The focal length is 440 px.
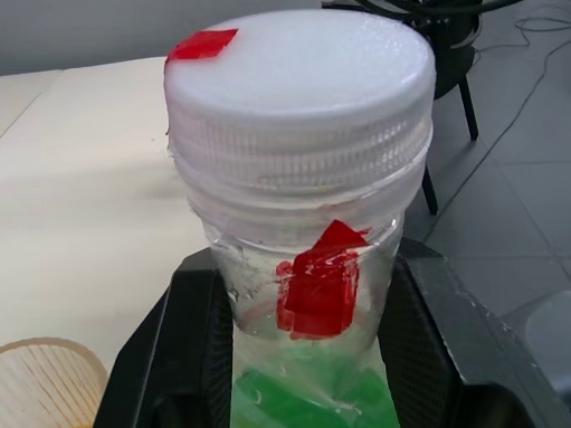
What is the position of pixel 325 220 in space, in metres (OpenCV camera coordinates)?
(0.005, 0.001, 0.059)

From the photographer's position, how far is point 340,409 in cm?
9.0

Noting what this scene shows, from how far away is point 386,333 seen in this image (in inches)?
3.20

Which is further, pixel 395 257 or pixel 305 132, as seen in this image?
pixel 395 257

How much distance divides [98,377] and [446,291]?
0.124 meters

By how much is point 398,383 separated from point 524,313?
0.355 m

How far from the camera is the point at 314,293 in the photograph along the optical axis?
6.7 cm

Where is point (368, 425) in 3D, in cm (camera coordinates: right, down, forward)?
(1.7, 4.4, 9.3)

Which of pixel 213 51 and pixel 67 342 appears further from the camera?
pixel 67 342

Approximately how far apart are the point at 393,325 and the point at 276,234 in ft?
0.099

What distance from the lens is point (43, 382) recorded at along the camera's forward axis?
164 millimetres

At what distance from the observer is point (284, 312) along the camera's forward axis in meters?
0.071

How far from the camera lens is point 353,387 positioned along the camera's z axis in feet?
0.288

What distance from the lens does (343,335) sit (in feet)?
0.245

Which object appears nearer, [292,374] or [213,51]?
[213,51]

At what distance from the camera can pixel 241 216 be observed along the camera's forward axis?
0.060 metres

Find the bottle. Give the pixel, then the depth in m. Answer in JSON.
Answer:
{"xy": [304, 87], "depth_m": 0.057}

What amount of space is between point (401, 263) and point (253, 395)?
0.143 feet
